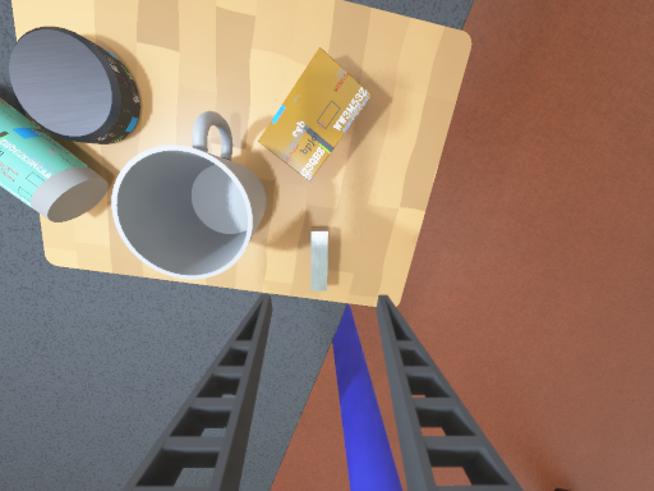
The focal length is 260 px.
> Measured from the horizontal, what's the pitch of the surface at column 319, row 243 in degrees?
0
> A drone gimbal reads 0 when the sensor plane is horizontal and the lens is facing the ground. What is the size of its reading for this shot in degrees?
17
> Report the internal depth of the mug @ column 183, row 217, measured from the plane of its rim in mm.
98
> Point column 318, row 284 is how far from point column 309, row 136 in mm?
152
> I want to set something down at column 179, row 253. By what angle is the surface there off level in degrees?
86
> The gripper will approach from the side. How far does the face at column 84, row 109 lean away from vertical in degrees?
90
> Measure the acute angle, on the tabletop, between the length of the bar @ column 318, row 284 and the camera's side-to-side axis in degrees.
89
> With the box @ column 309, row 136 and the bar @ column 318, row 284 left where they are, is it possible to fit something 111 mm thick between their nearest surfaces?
Nope.
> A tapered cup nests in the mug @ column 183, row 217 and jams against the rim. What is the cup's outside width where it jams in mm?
87
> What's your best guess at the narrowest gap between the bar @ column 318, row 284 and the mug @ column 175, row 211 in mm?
51
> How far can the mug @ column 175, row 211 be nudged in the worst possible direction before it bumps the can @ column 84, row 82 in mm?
66
